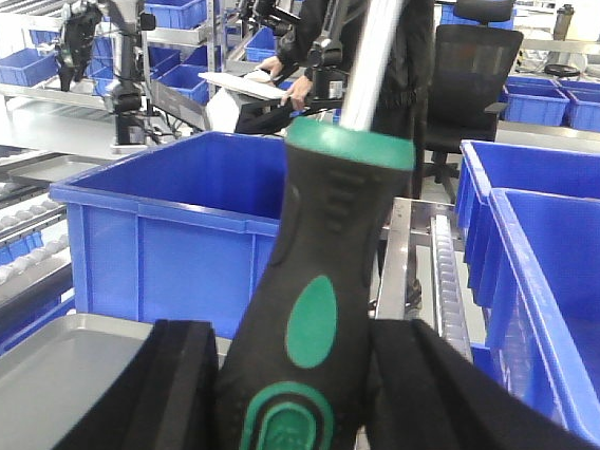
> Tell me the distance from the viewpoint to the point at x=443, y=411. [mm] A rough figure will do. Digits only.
84
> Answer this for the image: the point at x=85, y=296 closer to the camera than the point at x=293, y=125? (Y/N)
N
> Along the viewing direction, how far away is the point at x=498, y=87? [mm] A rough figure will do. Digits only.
2897
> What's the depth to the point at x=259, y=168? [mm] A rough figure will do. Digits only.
1000
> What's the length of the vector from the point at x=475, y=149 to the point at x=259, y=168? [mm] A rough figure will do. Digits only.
450
